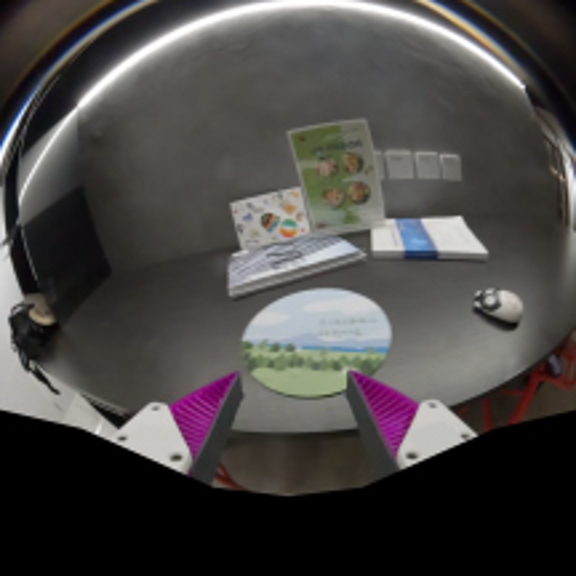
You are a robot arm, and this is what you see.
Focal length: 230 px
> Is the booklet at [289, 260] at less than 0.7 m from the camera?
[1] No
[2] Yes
[2]
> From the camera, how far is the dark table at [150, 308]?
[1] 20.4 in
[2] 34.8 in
[1]
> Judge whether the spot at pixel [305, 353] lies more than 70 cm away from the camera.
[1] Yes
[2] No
[2]
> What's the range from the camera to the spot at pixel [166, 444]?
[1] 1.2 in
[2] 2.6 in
[2]
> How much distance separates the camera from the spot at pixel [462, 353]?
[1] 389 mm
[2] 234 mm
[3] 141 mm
[2]
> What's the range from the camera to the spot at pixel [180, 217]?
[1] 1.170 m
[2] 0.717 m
[2]
